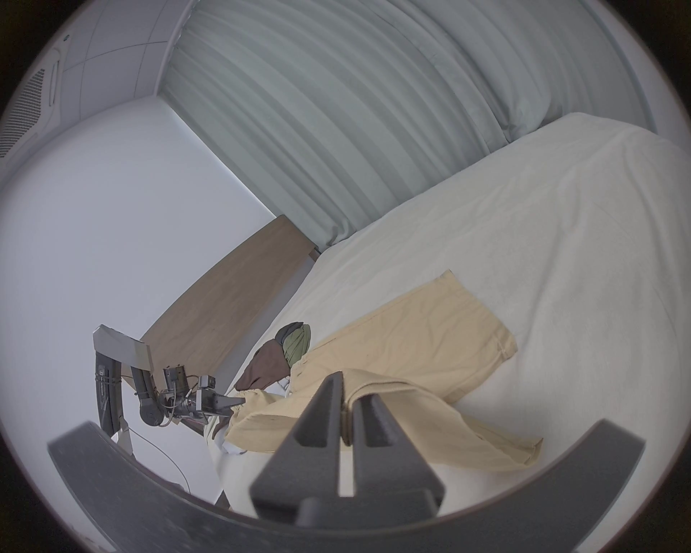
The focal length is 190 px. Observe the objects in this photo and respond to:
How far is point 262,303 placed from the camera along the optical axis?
1104 mm

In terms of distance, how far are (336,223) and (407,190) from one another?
1.852ft

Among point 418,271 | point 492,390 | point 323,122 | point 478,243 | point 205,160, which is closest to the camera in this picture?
point 492,390

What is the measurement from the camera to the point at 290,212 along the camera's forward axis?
1.37 meters

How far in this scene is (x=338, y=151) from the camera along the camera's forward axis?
1.00 m

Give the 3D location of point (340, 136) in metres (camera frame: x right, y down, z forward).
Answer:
(-0.026, -0.834, 0.950)

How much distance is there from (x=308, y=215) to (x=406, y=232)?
2.919 ft

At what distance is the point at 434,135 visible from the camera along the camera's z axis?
790 mm

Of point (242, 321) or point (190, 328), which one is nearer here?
point (190, 328)

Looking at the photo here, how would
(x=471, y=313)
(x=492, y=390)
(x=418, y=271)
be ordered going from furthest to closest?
(x=418, y=271) > (x=471, y=313) > (x=492, y=390)

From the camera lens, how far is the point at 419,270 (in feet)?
1.52

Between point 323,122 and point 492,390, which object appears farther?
point 323,122

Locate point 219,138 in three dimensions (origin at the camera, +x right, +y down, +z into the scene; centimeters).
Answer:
(-99.4, -109.2, 108.5)

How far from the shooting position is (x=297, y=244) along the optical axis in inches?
56.79

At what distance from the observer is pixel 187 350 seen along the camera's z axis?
28.64 inches

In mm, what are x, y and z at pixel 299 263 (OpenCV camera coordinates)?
(-345, -104, 1395)

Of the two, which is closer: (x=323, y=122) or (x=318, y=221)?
(x=323, y=122)

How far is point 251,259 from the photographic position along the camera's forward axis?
3.801 feet

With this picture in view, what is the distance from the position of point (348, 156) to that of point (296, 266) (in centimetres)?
83.4

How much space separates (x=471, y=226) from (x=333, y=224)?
1.06m

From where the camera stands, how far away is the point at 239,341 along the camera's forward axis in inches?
36.45

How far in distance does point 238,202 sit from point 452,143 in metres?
1.51

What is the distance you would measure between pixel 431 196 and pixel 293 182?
0.94 m
